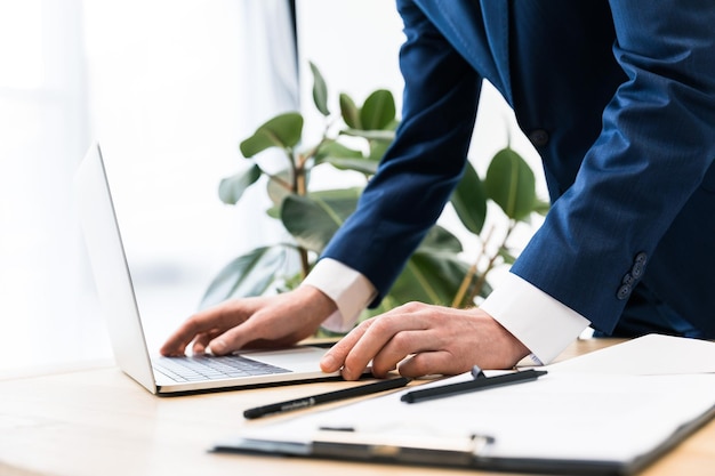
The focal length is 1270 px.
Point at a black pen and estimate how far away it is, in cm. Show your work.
Location: (326, 397)
Edges: (243, 414), (410, 379)
Span in the image = sqrt((410 - 243)**2 + (414 - 379)**2) = 171 px
Actual span ~ 12.7 cm
Depth = focal length * actual span / span in the image = 1270 * 12.7 / 171 = 94.3 cm
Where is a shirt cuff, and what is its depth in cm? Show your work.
Location: (533, 317)
Edges: (492, 291), (571, 341)
Span in the image = sqrt((571 - 492)**2 + (341 - 291)**2) = 93 px
Actual span ~ 8.0 cm
Depth = focal length * actual span / span in the image = 1270 * 8.0 / 93 = 109.2 cm
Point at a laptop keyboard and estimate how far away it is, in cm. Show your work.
Location: (213, 368)
Edges: (153, 366), (289, 371)
Span in the image = sqrt((289 - 153)**2 + (371 - 366)**2) = 136 px
Actual span ~ 12.4 cm
Depth = focal length * actual span / span in the image = 1270 * 12.4 / 136 = 115.8 cm
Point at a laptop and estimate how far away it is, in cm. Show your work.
Location: (131, 321)
Edges: (74, 186), (246, 387)
Span in the image = sqrt((246 - 74)**2 + (387 - 186)**2) = 265 px
Actual span ~ 23.2 cm
Depth = focal length * actual span / span in the image = 1270 * 23.2 / 265 = 111.2 cm
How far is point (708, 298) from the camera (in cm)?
136.1
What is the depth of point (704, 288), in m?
1.359
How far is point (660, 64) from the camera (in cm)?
111.7
